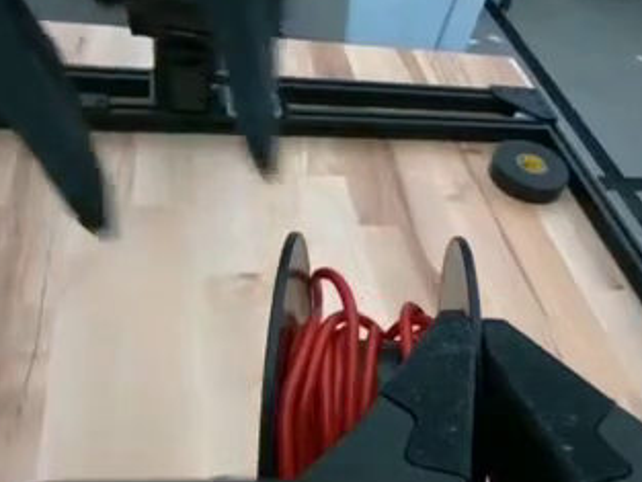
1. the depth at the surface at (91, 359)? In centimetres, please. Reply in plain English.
The depth of the surface at (91, 359) is 43.6 cm.
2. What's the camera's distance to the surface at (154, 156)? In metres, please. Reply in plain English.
The camera is separated from the surface at (154, 156) by 0.585 m.
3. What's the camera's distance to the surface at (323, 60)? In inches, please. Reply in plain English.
Relative to the camera, the surface at (323, 60) sits at a depth of 29.0 in.
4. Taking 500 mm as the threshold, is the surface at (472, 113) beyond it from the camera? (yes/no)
Yes
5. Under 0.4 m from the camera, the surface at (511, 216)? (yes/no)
No
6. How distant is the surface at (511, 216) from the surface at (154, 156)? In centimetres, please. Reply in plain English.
The vector from the surface at (154, 156) to the surface at (511, 216) has a length of 31.9 cm.
